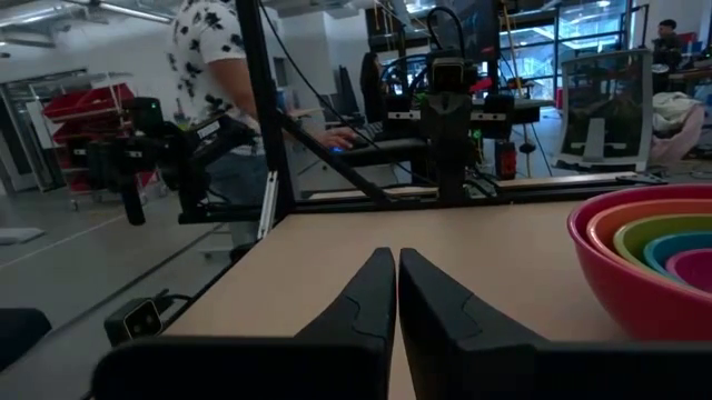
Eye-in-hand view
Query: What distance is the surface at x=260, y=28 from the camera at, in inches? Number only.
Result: 27.6
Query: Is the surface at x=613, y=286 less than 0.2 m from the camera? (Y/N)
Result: N
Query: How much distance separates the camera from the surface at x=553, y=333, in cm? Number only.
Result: 34.1
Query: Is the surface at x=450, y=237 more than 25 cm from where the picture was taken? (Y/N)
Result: Y
